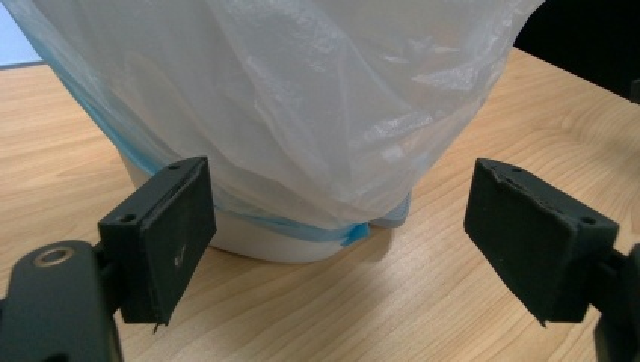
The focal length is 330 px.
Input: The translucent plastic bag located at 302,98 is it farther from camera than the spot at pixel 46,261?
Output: Yes.
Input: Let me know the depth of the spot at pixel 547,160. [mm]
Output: It's roughly 358 mm from the lens.
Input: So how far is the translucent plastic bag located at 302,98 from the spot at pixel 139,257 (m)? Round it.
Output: Close to 0.07 m.
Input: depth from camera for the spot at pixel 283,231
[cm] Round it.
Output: Around 19 cm.
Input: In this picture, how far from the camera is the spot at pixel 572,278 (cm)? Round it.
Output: Somewhere near 7 cm.
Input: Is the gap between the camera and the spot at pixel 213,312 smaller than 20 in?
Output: Yes.
